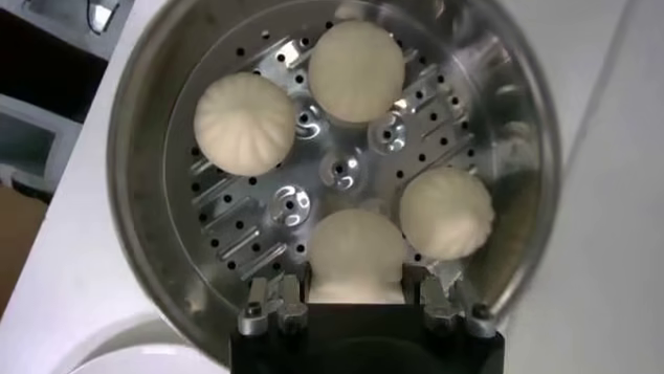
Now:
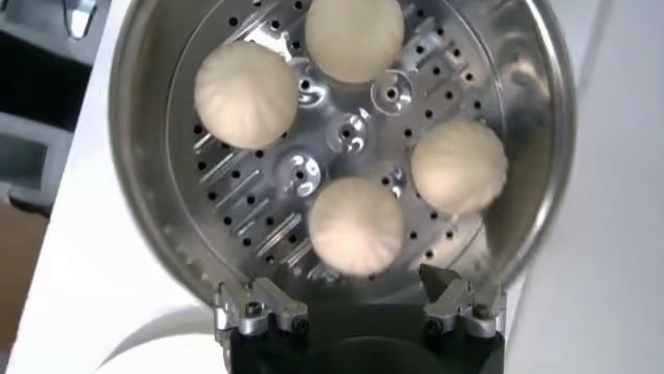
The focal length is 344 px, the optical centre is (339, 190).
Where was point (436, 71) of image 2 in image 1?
[432, 117]
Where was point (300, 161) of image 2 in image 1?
[291, 192]
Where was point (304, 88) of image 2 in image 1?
[302, 122]
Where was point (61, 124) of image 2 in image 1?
[70, 115]
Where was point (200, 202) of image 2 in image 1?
[190, 222]
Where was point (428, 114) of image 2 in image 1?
[422, 158]
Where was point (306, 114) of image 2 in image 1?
[302, 146]
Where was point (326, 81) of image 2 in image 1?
[324, 117]
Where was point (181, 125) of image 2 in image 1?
[180, 145]
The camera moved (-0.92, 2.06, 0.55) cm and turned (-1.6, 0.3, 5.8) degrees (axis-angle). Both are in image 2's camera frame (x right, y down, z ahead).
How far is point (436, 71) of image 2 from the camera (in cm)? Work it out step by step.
Same point in image 1: (432, 117)
Lens distortion: small
Without the rotation = (432, 117) rotated by (1.6, -0.3, -5.8) degrees = (422, 98)
Parallax in y = 98 - 71 = 27 px
Pixels from centre = 98 - 190 = -92 px
Depth = (focal length * move down - pixels from centre * move ahead) / parallax = (344 * 2.06 - (-92) * 0.55) / 27 = (708.64 - (-50.6)) / 27 = 759.24 / 27 = 28.1 cm
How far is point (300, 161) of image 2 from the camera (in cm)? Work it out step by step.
Same point in image 1: (291, 192)
Lens distortion: small
Without the rotation = (291, 192) rotated by (1.6, -0.3, -5.8) degrees = (289, 187)
Parallax in y = 187 - 161 = 26 px
Pixels from centre = 187 - 190 = -3 px
Depth = (focal length * move down - pixels from centre * move ahead) / parallax = (344 * 2.06 - (-3) * 0.55) / 26 = (708.64 - (-1.65)) / 26 = 710.29 / 26 = 27.3 cm
